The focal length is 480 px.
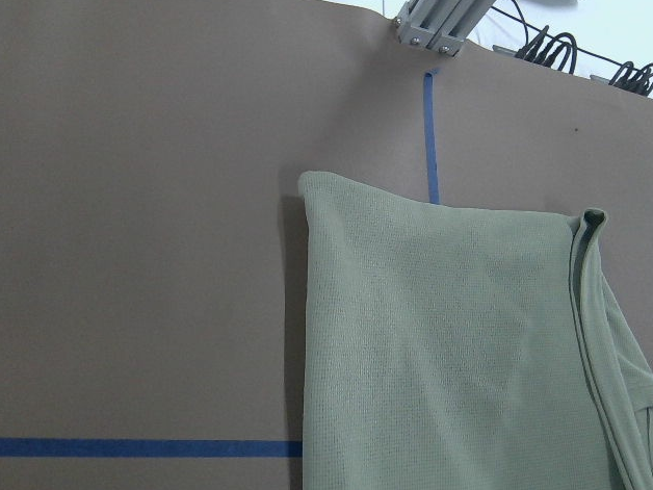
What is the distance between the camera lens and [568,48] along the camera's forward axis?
61.6 cm

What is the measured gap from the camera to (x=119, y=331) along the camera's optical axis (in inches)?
12.26

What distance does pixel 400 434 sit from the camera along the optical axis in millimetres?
348

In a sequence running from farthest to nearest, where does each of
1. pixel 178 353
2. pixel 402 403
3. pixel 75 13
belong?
1. pixel 75 13
2. pixel 402 403
3. pixel 178 353

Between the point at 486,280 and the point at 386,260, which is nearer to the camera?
the point at 386,260

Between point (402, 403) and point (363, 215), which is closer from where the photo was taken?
point (402, 403)

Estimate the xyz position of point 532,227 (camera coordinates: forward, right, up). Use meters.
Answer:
(0.457, 0.196, 0.017)

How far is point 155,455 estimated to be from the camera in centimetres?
29.4

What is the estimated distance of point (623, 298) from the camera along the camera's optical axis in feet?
1.532

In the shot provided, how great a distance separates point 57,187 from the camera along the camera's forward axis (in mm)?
331

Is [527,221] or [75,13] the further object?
[527,221]

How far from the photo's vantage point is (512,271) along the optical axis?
1.421ft

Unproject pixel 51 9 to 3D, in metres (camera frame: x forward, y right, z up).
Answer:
(0.375, -0.213, 0.183)

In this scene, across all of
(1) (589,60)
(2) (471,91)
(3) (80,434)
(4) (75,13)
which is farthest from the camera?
(1) (589,60)

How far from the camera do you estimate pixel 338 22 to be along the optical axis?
467mm

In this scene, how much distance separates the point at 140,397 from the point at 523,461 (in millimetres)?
285

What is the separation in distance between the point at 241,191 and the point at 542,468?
31.7cm

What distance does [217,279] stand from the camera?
0.344 metres

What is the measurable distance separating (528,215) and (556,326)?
4.16 inches

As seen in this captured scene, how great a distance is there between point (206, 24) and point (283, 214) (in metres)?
0.184

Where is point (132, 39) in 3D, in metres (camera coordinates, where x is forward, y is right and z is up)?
(0.389, -0.156, 0.165)

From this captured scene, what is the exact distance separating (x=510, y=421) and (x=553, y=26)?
601 mm

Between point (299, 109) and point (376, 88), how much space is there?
0.084 meters
